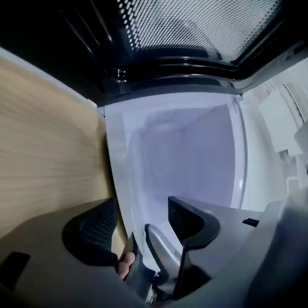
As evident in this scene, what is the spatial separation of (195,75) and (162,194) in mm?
399

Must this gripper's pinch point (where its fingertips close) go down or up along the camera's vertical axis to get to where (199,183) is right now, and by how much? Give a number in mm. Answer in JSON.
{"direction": "down", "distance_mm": 54}

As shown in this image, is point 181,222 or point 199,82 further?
point 199,82

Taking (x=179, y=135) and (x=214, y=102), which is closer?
(x=214, y=102)

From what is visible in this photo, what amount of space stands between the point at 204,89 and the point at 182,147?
0.916ft

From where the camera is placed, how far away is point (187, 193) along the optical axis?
1.214 feet

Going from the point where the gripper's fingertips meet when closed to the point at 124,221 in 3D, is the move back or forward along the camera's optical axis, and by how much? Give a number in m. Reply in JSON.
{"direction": "forward", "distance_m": 0.034}

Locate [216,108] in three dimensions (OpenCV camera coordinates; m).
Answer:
(0.119, -0.085, 0.145)

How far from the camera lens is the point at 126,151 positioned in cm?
13.0

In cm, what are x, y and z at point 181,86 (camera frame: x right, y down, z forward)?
(3.7, -8.5, 9.8)

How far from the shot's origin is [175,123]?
311 millimetres

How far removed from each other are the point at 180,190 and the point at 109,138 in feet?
1.189

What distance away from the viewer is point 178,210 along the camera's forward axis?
2.82 inches

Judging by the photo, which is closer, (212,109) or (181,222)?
(181,222)

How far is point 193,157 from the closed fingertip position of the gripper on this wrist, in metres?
0.264

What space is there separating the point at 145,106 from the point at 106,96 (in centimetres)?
5.8

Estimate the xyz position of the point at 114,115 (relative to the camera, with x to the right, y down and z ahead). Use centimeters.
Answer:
(-5.8, -5.9, 12.2)

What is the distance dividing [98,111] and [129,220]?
0.663 ft

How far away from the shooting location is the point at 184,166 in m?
0.376

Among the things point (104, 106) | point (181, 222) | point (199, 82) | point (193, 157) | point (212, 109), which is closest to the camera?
point (181, 222)

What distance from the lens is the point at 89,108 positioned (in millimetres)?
104

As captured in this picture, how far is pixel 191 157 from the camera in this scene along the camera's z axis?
33.9cm

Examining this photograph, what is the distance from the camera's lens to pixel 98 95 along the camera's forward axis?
85 mm

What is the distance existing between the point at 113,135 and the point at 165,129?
0.865 ft

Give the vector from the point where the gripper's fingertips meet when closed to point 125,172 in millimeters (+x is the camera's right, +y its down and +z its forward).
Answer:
(-37, -22, 22)

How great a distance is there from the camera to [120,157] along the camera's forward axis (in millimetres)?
130

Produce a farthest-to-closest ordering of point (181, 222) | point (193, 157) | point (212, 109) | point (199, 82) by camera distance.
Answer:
point (193, 157) > point (212, 109) > point (199, 82) > point (181, 222)
